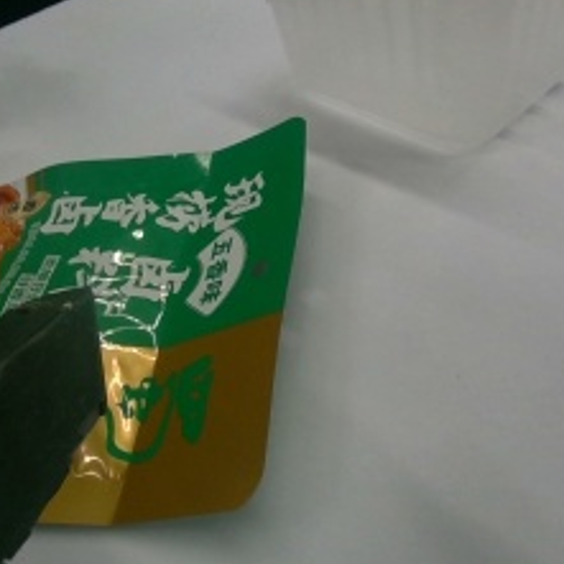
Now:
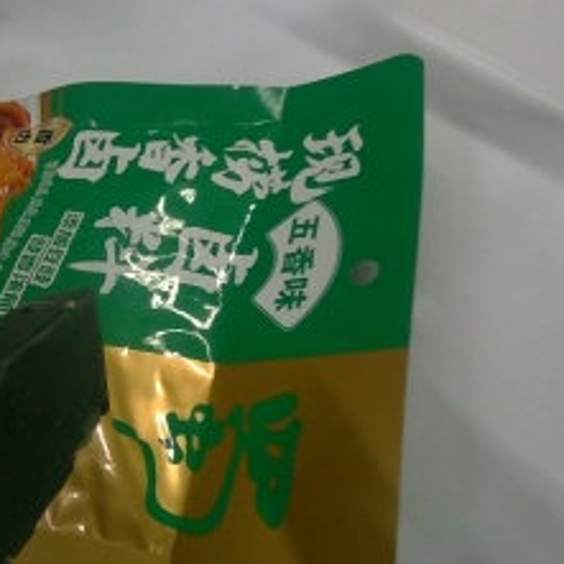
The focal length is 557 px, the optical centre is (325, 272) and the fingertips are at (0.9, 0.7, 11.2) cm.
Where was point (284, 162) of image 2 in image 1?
[210, 204]
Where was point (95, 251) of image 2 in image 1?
[69, 280]
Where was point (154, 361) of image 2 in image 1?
[113, 352]
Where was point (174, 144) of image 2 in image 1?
[128, 200]
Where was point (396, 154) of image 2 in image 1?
[286, 188]
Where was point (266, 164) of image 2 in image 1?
[197, 208]
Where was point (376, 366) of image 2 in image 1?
[262, 327]
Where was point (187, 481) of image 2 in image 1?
[137, 429]
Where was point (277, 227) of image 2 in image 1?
[204, 250]
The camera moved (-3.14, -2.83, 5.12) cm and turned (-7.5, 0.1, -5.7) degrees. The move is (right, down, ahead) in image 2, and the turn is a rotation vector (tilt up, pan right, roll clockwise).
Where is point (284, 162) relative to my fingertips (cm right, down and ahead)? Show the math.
In image 1: (210, 204)
Lens distortion: small
Corrected for the turn = (210, 204) rotated by (7.5, -0.1, 5.7) degrees = (217, 117)
Disparity in x = 217 - 284 = -67 px
Pixels from centre = 217 - 325 = -108 px
Depth = (focal length * move right - pixels from centre * move ahead) / disparity = (557 * (-3.14) - (-108) * 5.12) / (-67) = (-1748.98 - (-552.96)) / (-67) = -1196.02 / (-67) = 17.9 cm
Right of the camera = (x - centre x) * depth / focal length = (284 - 325) * 17.9 / 557 = -1.3 cm
Down from the camera = (y - centre y) * depth / focal length = (162 - 272) * 17.9 / 557 = -3.5 cm
Offset = (right, down, depth) - fingertips = (-1.3, -3.5, 17.9) - (0.9, 0.7, 11.2) = (-2.2, -4.2, 6.7) cm
Between the fingers? no
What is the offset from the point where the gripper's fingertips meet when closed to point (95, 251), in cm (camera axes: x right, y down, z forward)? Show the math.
In image 1: (69, 280)
Lens distortion: small
Corrected for the turn = (69, 280) rotated by (7.5, -0.1, 5.7) degrees = (69, 181)
Disparity in y = 181 - 251 = -70 px
Pixels from centre = 181 - 272 = -91 px
Depth = (focal length * move down - pixels from centre * move ahead) / disparity = (557 * (-2.83) - (-91) * 5.12) / (-70) = (-1576.31 - (-465.92)) / (-70) = -1110.39 / (-70) = 15.9 cm
Right of the camera = (x - centre x) * depth / focal length = (95 - 325) * 15.9 / 557 = -6.6 cm
Down from the camera = (y - centre y) * depth / focal length = (251 - 272) * 15.9 / 557 = -0.6 cm
Offset = (right, down, depth) - fingertips = (-6.6, -0.6, 15.9) - (0.9, 0.7, 11.2) = (-7.5, -1.3, 4.7) cm
Between the fingers? no
